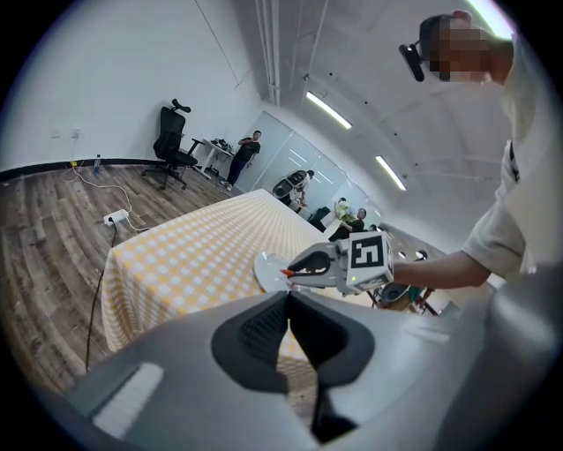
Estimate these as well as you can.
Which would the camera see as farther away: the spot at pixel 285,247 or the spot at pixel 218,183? spot at pixel 218,183
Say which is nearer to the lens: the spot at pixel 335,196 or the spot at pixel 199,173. spot at pixel 199,173
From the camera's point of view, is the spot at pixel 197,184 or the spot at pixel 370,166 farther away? spot at pixel 370,166
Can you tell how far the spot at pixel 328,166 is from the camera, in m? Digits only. 3.61
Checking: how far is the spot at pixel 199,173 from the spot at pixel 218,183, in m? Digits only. 0.49
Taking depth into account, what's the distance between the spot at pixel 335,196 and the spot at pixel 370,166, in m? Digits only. 1.55
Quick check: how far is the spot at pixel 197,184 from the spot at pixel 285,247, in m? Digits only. 2.44
